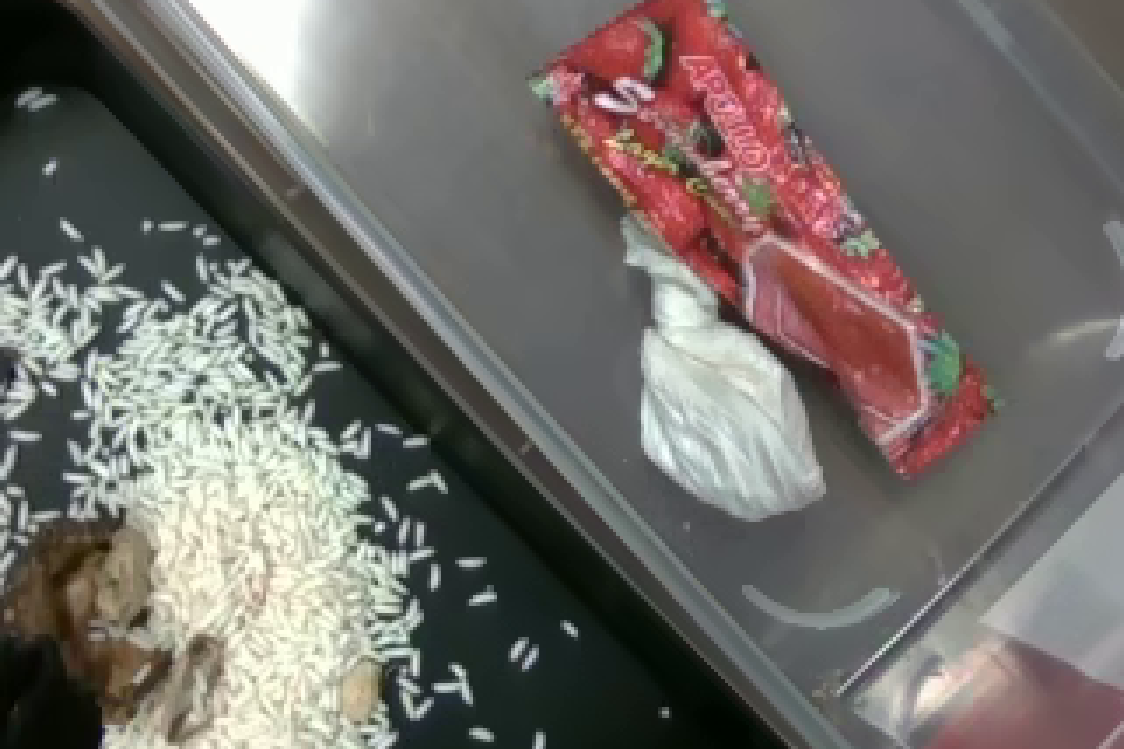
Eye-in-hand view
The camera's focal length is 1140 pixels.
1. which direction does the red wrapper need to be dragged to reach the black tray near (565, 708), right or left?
Left.
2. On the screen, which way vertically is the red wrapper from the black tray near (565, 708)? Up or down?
Up.
